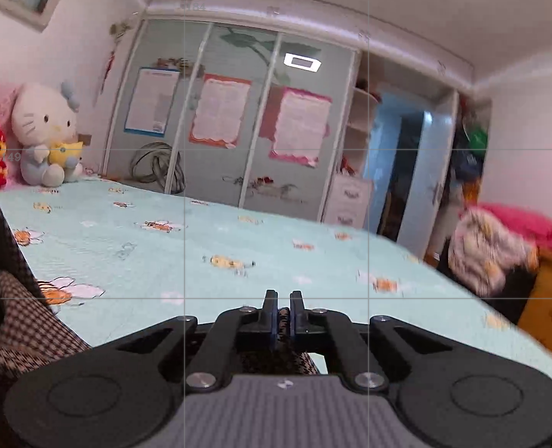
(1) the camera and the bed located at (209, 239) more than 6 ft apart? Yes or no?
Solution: no
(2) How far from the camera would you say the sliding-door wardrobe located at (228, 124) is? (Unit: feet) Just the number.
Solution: 7.6
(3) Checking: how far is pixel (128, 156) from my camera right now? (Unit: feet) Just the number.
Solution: 7.6
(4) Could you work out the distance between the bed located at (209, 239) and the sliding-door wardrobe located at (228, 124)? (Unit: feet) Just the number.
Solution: 5.4
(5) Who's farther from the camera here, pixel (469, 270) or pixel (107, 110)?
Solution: pixel (107, 110)
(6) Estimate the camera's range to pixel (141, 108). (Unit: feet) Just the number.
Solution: 7.3
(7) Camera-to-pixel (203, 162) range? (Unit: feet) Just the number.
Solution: 7.7
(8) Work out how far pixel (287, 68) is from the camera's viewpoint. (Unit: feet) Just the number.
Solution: 7.3
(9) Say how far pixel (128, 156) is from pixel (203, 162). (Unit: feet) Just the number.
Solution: 2.4
